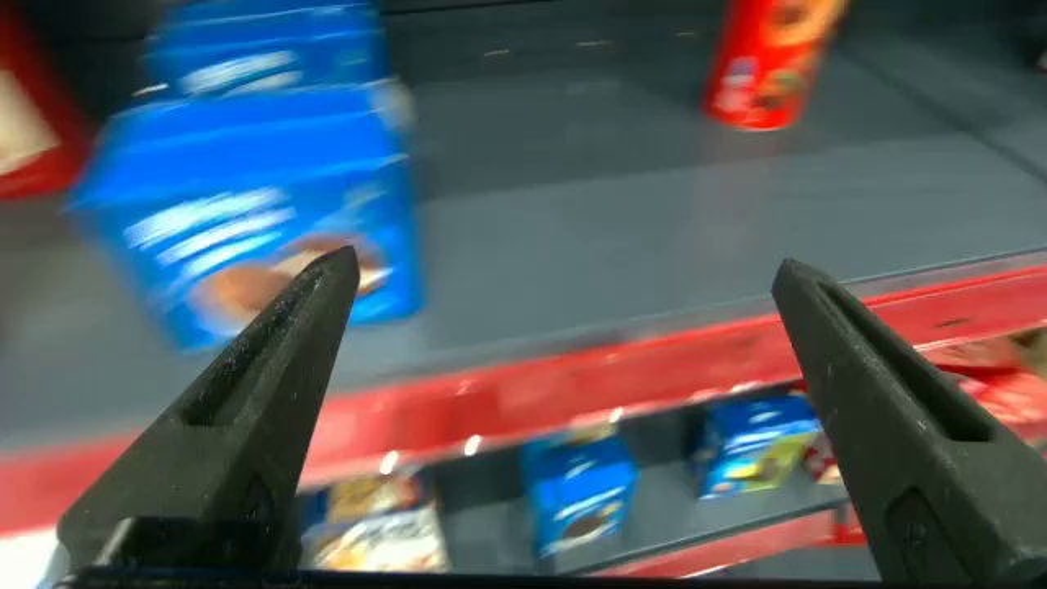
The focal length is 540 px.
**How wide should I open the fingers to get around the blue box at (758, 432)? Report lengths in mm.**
About 124 mm

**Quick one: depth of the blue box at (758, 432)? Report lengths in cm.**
About 56.0 cm

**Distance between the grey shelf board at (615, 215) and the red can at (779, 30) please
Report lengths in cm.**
About 16.5 cm

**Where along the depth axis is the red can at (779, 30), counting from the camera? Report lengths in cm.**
About 34.4 cm

